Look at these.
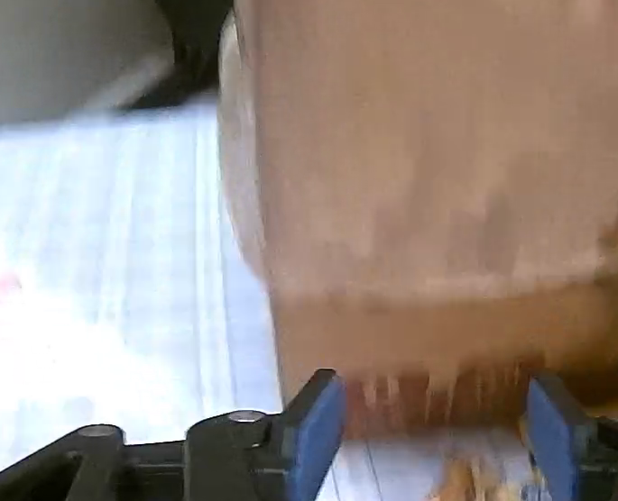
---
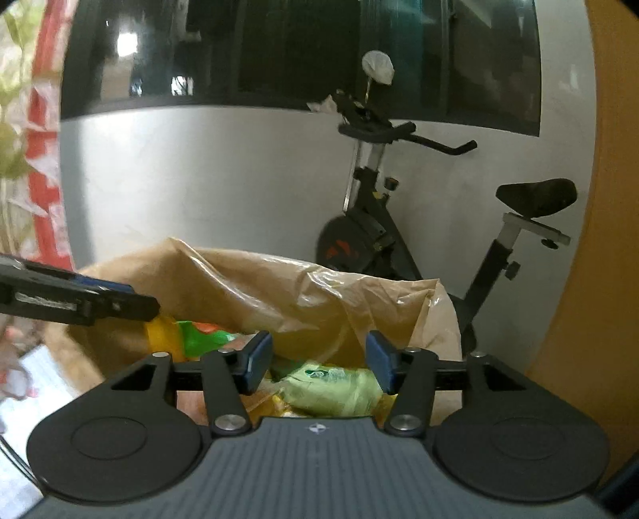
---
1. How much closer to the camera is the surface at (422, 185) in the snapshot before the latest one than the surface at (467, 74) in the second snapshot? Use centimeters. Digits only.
73
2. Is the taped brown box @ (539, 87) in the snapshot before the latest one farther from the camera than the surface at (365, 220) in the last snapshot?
no
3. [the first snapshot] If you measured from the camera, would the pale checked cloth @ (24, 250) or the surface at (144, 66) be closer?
pale checked cloth @ (24, 250)
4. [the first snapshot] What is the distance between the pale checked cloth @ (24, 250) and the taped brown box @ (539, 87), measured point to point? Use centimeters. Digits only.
32
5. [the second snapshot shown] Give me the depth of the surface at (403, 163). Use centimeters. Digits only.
119
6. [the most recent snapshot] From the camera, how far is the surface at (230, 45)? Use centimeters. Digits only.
100
